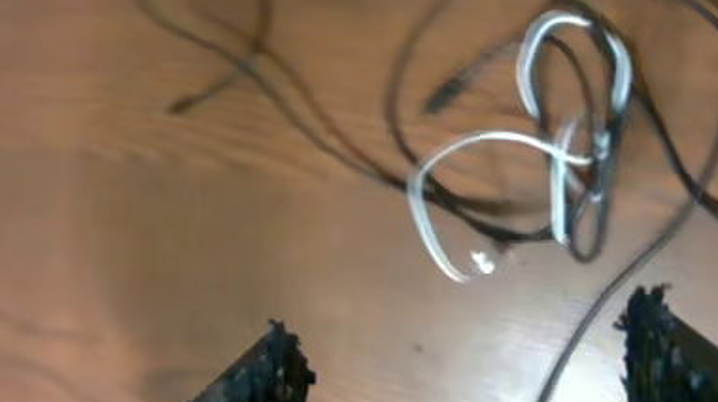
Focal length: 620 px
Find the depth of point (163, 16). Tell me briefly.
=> About 592 millimeters from the camera.
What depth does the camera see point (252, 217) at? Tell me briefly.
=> Estimated at 542 millimeters.
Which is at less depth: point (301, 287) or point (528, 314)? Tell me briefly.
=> Point (528, 314) is the nearer one.
